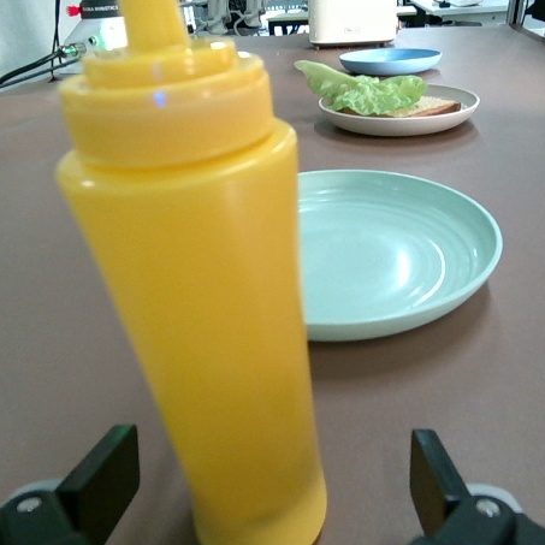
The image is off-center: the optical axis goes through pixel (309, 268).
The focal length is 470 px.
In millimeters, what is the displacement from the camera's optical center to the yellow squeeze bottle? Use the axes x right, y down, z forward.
(-21, -15, 74)

